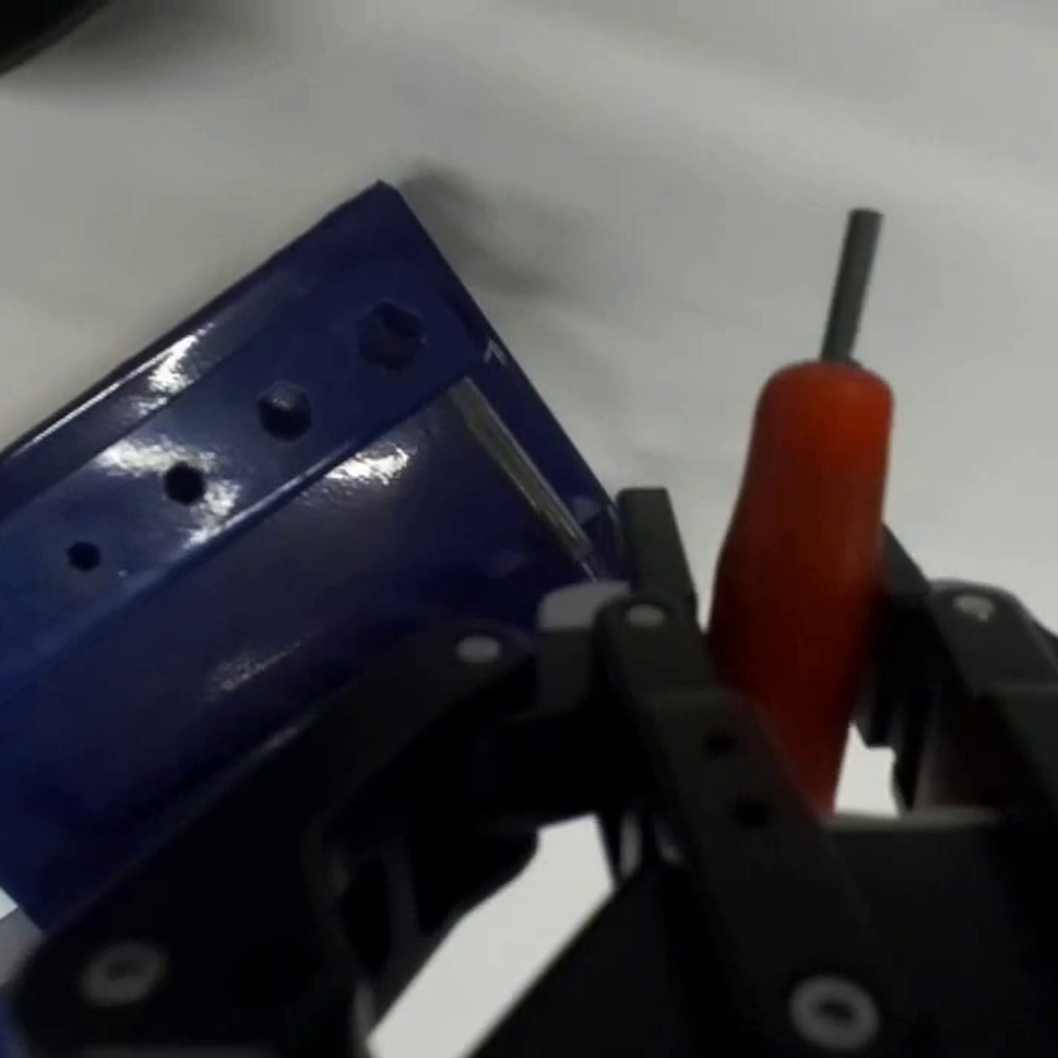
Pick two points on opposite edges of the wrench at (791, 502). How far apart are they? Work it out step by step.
Physical size ≈ 1.9 cm
Edge pixels: (740, 493), (883, 519)
Apparent size = √((883 − 740)² + (519 − 493)²) = 145 px
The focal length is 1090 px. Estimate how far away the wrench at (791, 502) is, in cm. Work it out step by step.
Depth = focal length × physical size / apparent size = 1090 × 1.9 / 145 = 14.3 cm
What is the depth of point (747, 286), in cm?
27.8
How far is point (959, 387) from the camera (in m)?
0.288
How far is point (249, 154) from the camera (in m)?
0.261
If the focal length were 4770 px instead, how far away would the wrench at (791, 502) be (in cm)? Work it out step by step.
Depth = focal length × physical size / apparent size = 4770 × 1.9 / 145 = 62.5 cm
